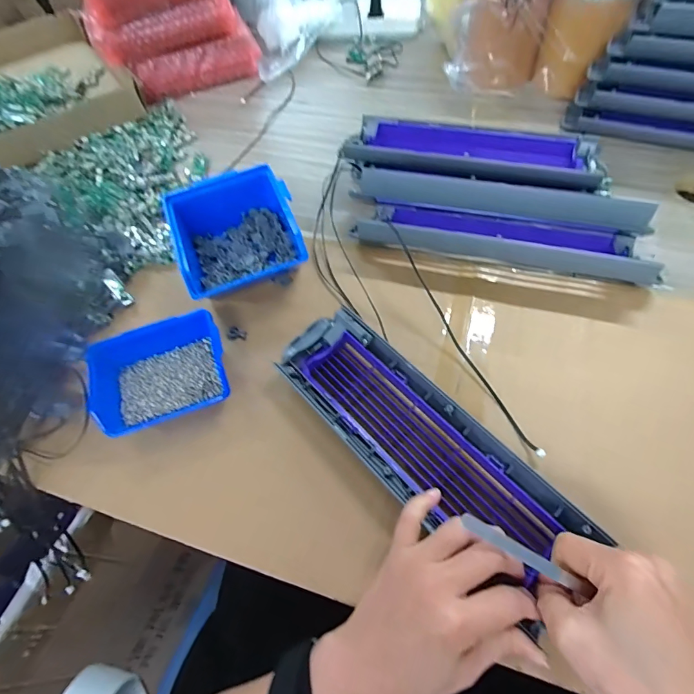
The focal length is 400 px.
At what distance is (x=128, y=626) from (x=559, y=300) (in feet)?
2.725

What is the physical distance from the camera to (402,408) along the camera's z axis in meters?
0.345

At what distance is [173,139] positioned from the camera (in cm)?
57.8

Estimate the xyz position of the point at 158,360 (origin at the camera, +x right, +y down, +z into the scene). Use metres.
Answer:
(-0.175, 0.012, 0.375)

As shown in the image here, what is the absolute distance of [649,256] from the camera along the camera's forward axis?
41.9 cm

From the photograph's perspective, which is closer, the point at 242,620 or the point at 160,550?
the point at 242,620

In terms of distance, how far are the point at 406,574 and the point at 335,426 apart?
4.58 inches

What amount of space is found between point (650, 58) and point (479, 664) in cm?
60.8

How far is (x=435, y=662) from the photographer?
223 mm

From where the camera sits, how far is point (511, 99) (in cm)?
58.4

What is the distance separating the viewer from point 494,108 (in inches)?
23.26

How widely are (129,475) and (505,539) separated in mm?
290

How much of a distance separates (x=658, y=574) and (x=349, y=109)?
632mm

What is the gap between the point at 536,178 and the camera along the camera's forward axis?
1.408 ft

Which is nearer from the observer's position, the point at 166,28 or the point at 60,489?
the point at 60,489

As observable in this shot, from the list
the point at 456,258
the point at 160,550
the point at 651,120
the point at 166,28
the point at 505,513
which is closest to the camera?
the point at 505,513

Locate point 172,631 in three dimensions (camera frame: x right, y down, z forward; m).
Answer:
(-0.360, 0.586, 0.832)

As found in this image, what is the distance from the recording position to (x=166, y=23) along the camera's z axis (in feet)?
1.942

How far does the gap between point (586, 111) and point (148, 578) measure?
38.05 inches

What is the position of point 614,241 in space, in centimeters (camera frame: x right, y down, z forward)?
(27.6, -10.8, 41.5)

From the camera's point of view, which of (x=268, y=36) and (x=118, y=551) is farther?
(x=268, y=36)

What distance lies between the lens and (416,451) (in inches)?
12.79

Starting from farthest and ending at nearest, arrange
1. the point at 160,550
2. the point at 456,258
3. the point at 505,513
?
the point at 160,550 > the point at 456,258 > the point at 505,513
